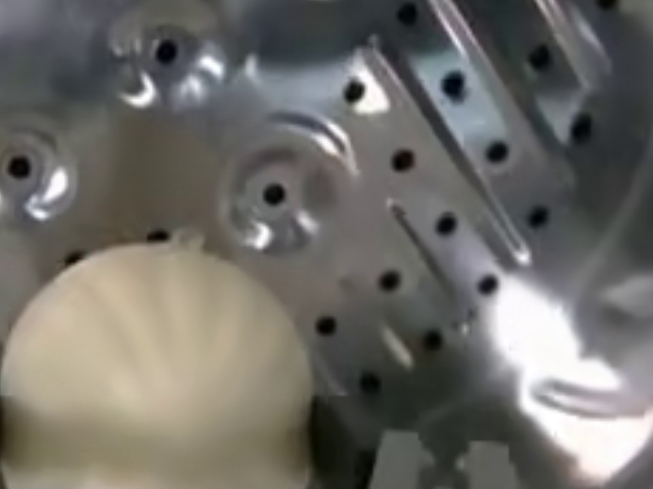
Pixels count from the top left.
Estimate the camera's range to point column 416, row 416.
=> 0.304 m or so.
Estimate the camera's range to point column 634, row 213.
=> 0.287 m or so.
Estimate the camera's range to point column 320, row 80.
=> 0.257 m or so.
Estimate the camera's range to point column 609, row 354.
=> 0.272 m or so.
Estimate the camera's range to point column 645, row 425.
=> 0.251 m or so.
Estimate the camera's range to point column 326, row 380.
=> 0.294 m or so.
